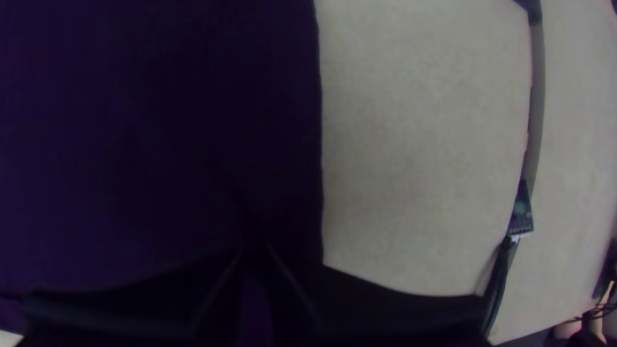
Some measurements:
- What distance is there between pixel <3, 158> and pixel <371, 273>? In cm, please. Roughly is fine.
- 19 centimetres
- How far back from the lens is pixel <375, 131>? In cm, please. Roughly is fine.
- 13 centimetres
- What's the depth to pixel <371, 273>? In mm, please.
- 137 millimetres
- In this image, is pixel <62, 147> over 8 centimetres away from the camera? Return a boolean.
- True
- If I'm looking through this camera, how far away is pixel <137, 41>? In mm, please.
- 99 millimetres
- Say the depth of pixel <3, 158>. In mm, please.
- 88 millimetres
